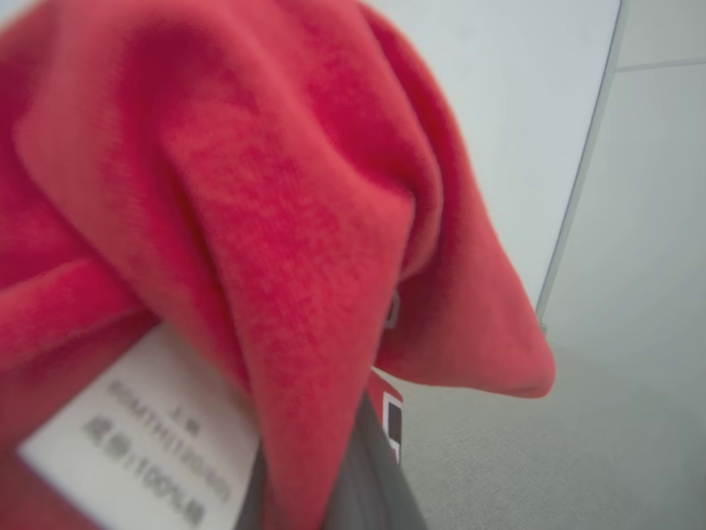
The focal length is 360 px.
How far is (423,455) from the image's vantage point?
1.253 ft

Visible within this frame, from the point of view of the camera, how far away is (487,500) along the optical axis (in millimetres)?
342

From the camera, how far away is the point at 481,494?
348 mm

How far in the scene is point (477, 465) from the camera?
0.388 metres

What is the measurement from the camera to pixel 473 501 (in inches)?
13.22

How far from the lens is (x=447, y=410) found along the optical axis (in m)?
0.471

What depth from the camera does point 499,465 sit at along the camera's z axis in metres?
0.393

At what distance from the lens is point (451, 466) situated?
0.378 metres
